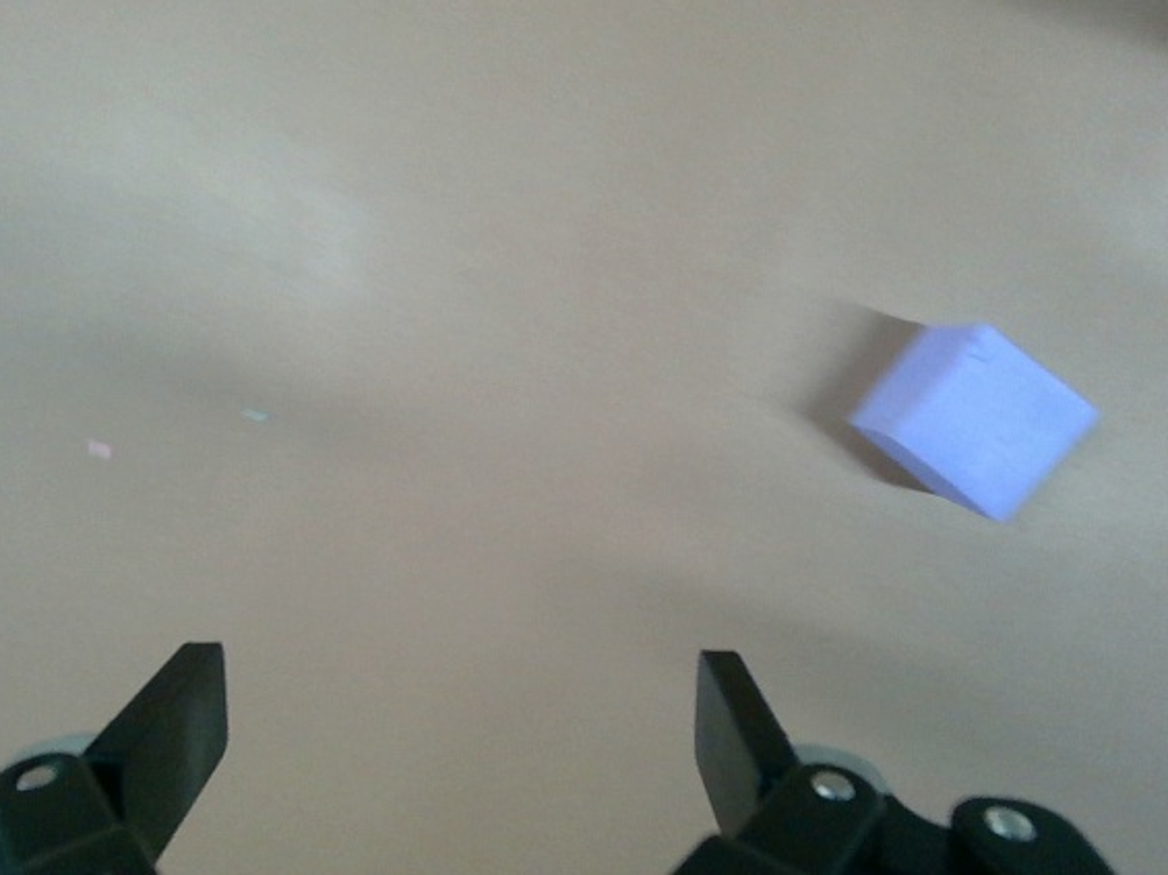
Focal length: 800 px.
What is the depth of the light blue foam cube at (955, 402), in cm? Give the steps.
Actual size ≈ 8.0 cm
Edge pixels: (900, 357), (1046, 476)
Size in pixels = sqrt((1046 - 900)^2 + (476 - 357)^2) = 188 px
Distance from the camera = focal length * actual size / size in pixels = 800 * 8.0 / 188 = 34.0 cm
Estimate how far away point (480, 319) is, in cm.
40.8
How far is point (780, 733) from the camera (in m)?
0.120
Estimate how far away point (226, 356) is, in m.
0.420
